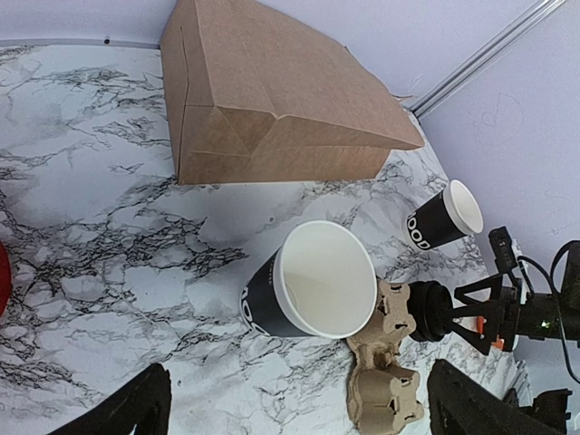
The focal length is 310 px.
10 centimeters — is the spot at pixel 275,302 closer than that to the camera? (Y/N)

N.

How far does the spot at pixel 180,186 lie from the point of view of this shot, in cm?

30

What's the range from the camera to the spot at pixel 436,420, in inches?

3

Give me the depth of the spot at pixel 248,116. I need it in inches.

9

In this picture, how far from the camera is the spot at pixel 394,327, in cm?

31

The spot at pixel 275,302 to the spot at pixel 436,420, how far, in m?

0.14

